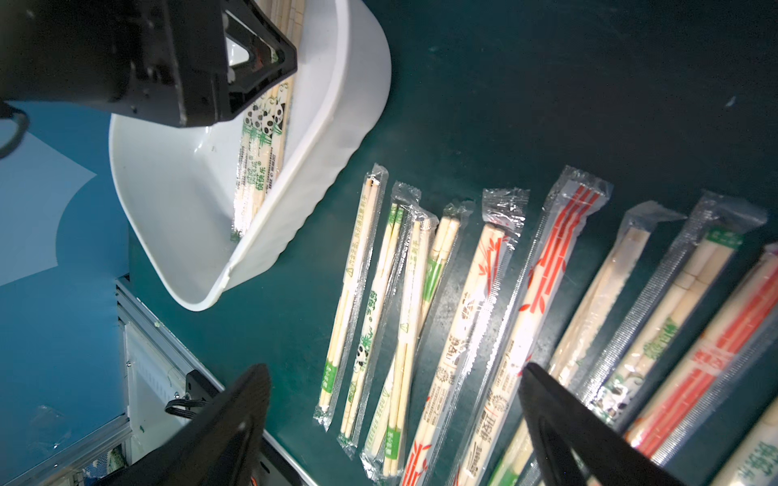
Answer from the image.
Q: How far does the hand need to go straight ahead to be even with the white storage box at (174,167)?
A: 181 mm
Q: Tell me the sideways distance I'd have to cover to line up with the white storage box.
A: 197 mm left
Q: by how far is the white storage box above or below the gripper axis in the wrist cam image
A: 26 mm up
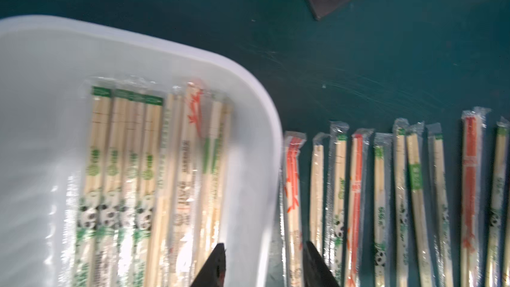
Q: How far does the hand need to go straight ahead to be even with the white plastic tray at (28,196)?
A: 44 mm
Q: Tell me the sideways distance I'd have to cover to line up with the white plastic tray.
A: 169 mm left
